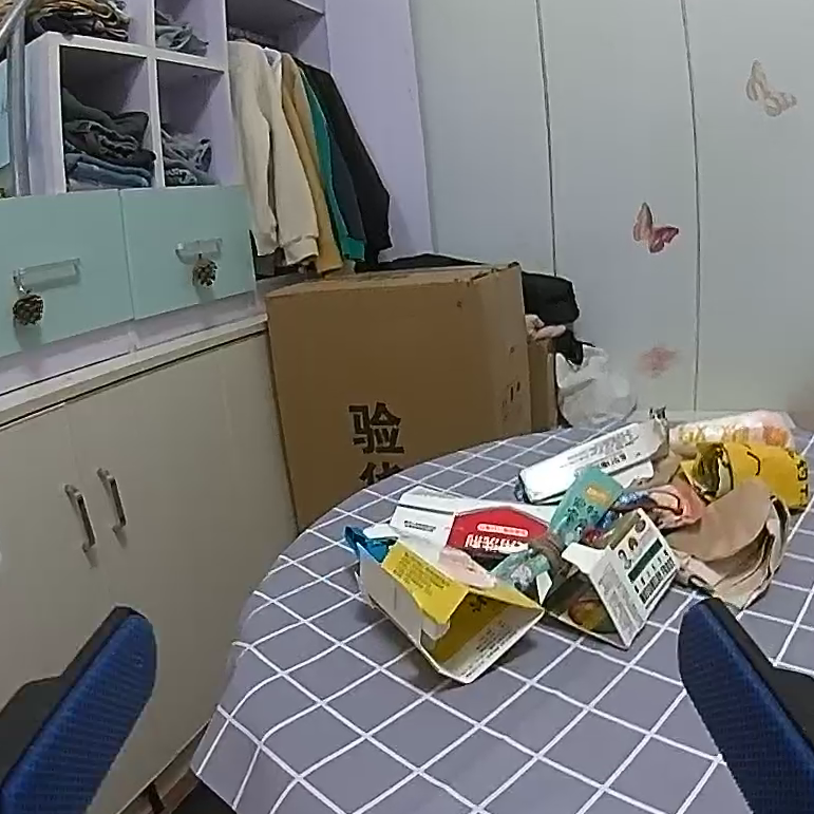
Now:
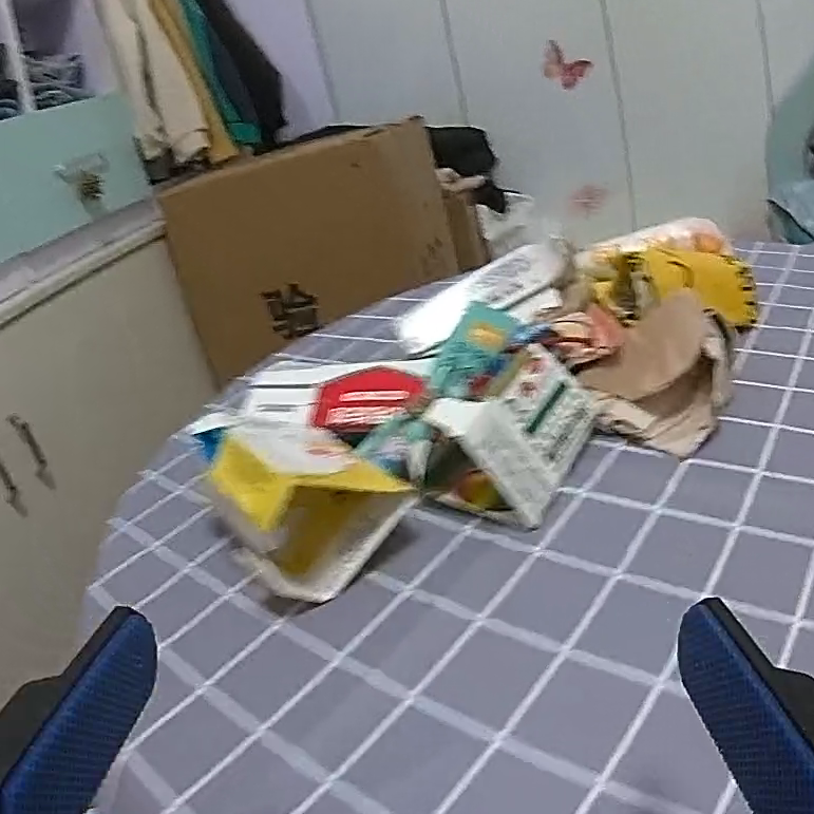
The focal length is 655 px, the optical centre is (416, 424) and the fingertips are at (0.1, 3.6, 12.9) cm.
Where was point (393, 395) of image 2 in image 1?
[518, 532]
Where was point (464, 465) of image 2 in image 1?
[576, 595]
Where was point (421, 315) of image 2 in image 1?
[537, 466]
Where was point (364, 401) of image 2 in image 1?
[495, 533]
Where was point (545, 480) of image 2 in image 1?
[638, 614]
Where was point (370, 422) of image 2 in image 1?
[499, 551]
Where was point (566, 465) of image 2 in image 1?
[653, 605]
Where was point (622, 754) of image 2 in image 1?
[690, 803]
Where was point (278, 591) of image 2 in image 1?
[434, 671]
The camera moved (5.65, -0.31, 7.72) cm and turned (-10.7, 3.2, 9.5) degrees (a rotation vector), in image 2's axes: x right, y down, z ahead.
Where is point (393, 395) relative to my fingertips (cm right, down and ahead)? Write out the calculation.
In image 1: (518, 532)
Lens distortion: small
With the camera's turn undone = (518, 532) rotated by (10.7, -3.2, -9.5) degrees = (486, 394)
Shift in x = 486 - 393 = 93 px
Pixels from centre = 486 - 416 = 70 px
Depth = (focal length · move right - pixels from centre · move ahead) / shift = (655 · 5.65 - 70 · 7.72) / 93 = (3700.75 - 540.4) / 93 = 3160.35 / 93 = 34.0 cm
Right of the camera = (x - centre x) · depth / focal length = (393 - 416) · 34.0 / 655 = -1.2 cm
Down from the camera = (y - centre y) · depth / focal length = (395 - 424) · 34.0 / 655 = -1.5 cm
From the fingertips = (right, down, depth) - fingertips = (-1.2, -1.5, 34.0) - (0.1, 3.6, 12.9) = (-1.3, -5.1, 21.1) cm
Between the fingers? no
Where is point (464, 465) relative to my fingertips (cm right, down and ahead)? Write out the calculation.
In image 1: (576, 595)
Lens distortion: too large to triangulate
Depth ≈ 27.1 cm
Right of the camera = (x - centre x) · depth / focal length = (464 - 416) · 27.1 / 655 = 2.0 cm
Down from the camera = (y - centre y) · depth / focal length = (465 - 424) · 27.1 / 655 = 1.7 cm
From the fingertips = (right, down, depth) - fingertips = (2.0, 1.7, 27.1) - (0.1, 3.6, 12.9) = (1.9, -1.9, 14.2) cm
Between the fingers? no
